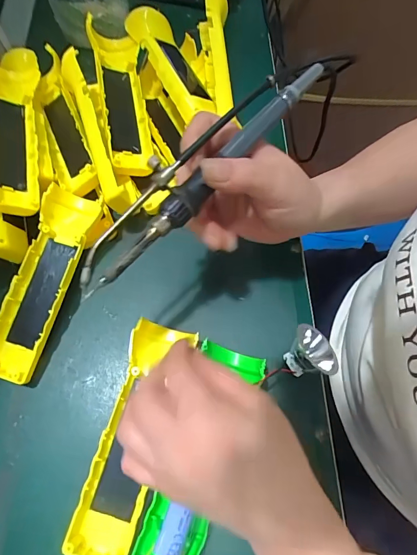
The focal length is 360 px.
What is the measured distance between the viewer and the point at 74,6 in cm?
41.6

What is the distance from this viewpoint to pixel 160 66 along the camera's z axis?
35.7 centimetres

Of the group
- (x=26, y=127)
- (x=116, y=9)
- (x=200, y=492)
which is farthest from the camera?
(x=116, y=9)

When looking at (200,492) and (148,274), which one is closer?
(200,492)

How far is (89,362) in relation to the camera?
12.01 inches

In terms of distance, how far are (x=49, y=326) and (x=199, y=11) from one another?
0.475m

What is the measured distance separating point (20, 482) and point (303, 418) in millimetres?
219

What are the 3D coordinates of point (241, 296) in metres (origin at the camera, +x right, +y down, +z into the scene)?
(0.029, 0.017, 0.325)

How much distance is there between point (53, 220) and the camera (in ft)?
1.054

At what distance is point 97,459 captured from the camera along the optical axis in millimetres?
258

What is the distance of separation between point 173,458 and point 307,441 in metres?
0.136

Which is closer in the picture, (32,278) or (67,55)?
(32,278)

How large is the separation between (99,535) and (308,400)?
0.592 ft

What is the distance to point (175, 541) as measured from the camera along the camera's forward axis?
229mm

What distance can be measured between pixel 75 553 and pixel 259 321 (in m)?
0.210

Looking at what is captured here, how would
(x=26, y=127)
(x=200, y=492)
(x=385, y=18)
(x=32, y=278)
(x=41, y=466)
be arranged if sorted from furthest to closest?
(x=385, y=18) > (x=26, y=127) > (x=32, y=278) > (x=41, y=466) > (x=200, y=492)

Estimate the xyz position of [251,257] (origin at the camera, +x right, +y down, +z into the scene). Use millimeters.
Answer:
(40, -19, 335)

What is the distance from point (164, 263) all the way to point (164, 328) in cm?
5.8

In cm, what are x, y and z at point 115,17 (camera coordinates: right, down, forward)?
(-11.1, -31.1, 43.6)

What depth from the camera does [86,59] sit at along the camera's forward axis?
44.5 cm

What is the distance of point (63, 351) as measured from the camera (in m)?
0.301

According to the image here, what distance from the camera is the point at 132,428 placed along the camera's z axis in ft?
0.680
